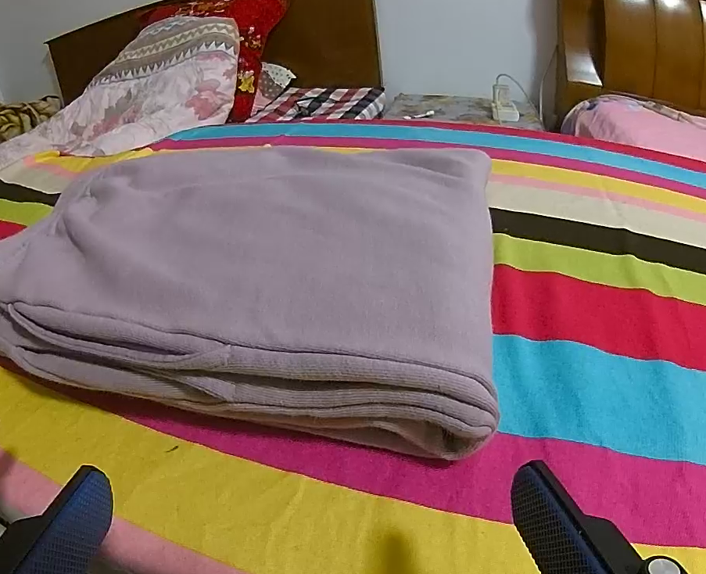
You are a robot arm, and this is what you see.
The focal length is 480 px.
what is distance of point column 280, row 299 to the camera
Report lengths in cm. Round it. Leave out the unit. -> 19
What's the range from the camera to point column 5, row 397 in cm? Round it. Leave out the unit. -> 21
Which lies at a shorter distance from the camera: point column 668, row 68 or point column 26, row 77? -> point column 668, row 68
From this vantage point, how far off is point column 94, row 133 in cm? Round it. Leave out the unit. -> 127
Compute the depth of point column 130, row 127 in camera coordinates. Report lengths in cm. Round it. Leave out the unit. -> 108
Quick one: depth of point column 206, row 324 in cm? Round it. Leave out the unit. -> 18
